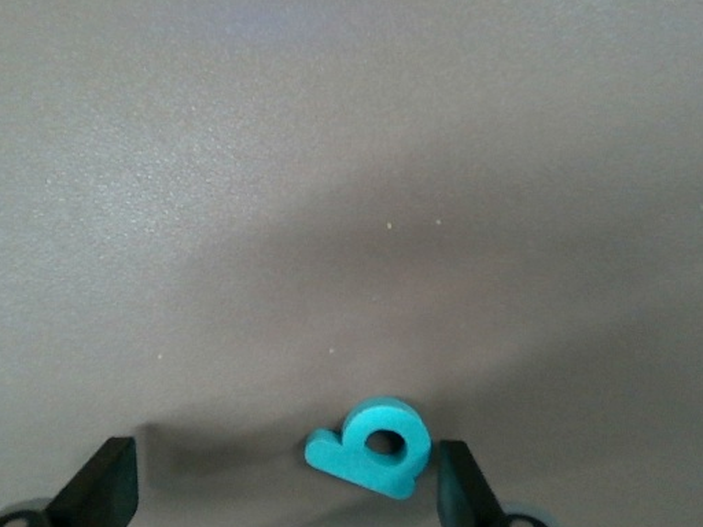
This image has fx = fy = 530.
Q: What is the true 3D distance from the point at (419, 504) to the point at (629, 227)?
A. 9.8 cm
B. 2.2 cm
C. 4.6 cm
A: A.
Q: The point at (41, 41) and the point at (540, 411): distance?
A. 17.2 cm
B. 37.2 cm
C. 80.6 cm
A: A.
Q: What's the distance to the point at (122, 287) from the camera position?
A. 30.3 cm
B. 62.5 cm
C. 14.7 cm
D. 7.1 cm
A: C.
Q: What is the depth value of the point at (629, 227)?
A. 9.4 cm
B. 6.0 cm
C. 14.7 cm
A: C.
